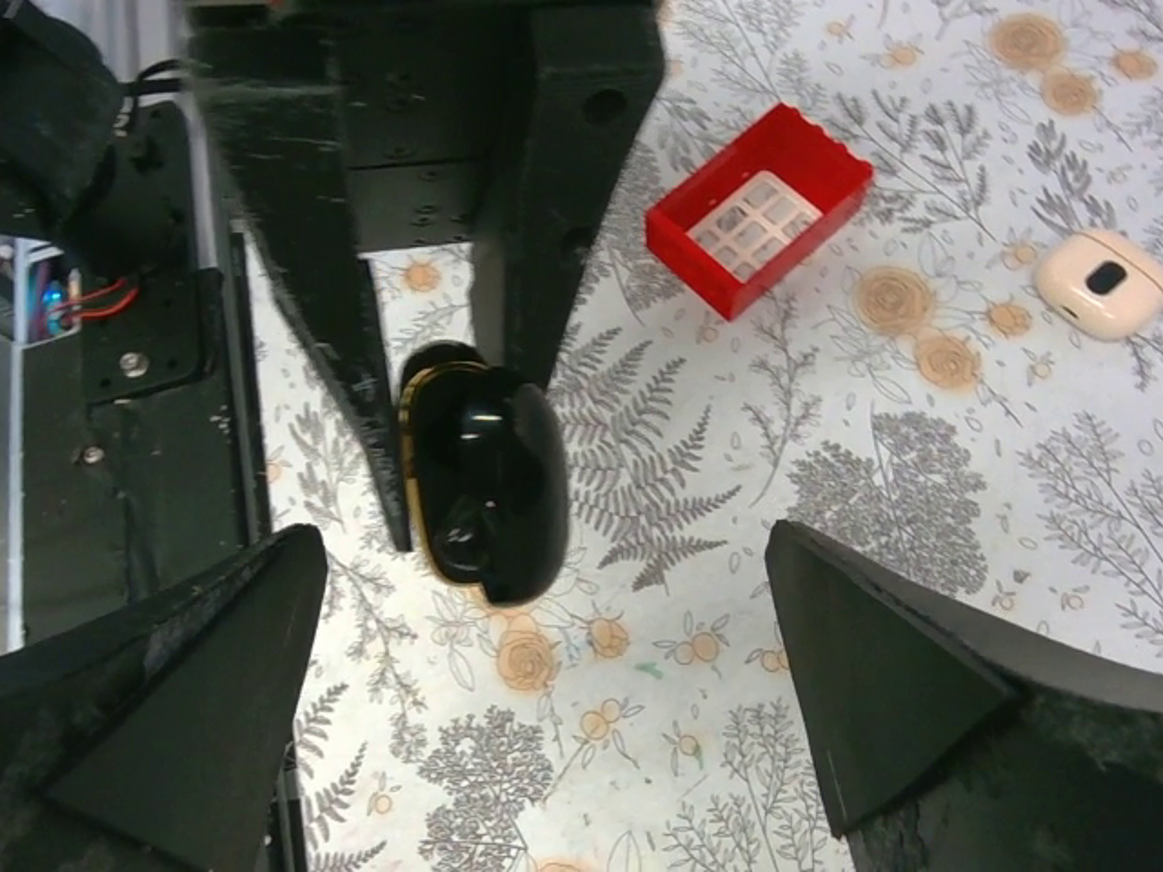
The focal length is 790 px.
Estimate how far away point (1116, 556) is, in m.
0.345
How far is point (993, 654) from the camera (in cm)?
8.2
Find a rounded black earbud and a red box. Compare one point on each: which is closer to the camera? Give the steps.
Rounded black earbud: pixel (480, 422), depth ≈ 15.7 cm
Red box: pixel (784, 162), depth ≈ 41.6 cm
Compare the depths: 15.7 < 41.6
Closer: rounded black earbud
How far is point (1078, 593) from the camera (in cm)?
34.2
